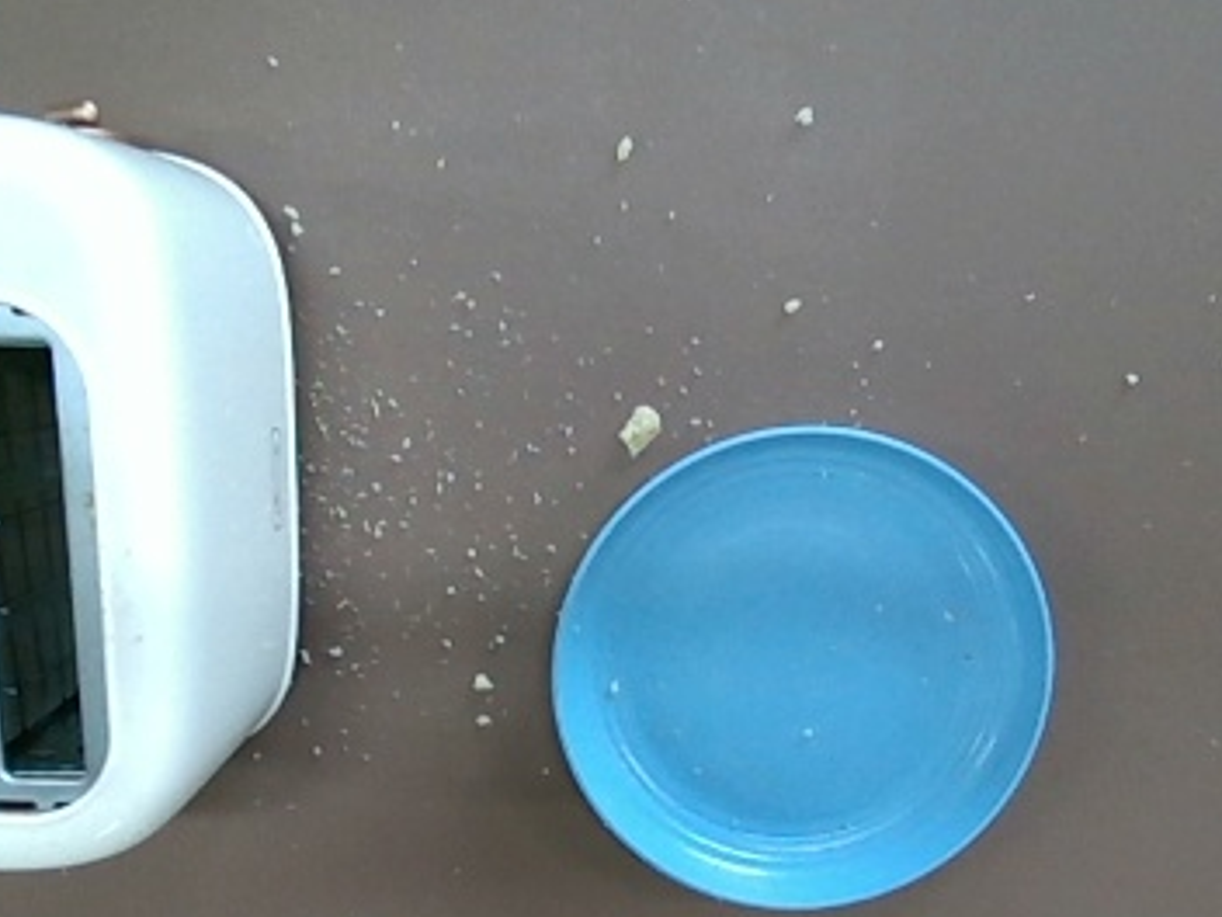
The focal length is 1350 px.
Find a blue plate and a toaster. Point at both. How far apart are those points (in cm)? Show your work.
Blue plate: at (803, 665), depth: about 54.8 cm
Toaster: at (78, 293), depth: about 36.8 cm
Difference in the image plane: about 25.1 cm
Depth difference = 54.8 - 36.8 = 18.0 cm
Distance = sqrt(difference in the image plane^2 + depth difference^2) = sqrt(25.1^2 + 18.0^2) = 30.9 cm
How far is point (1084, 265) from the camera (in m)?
0.51
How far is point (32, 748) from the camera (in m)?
0.42
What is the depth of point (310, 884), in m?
0.58
